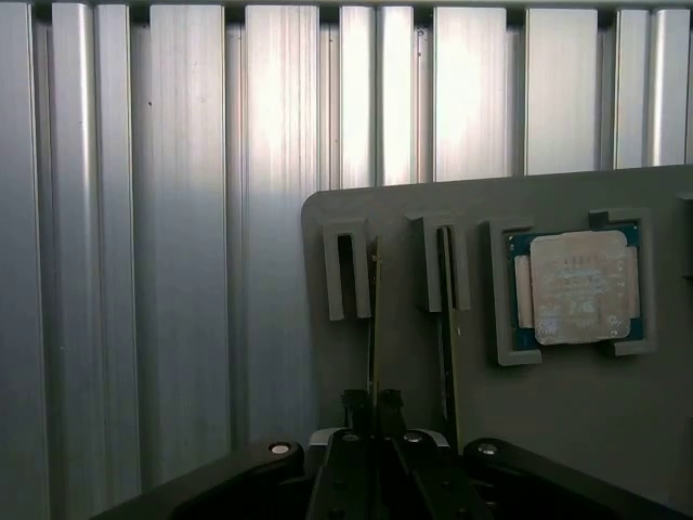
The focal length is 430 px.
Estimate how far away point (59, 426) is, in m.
0.182
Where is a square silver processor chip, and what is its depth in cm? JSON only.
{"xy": [583, 268], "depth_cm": 16.3}
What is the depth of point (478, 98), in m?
0.181
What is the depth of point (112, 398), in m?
0.182
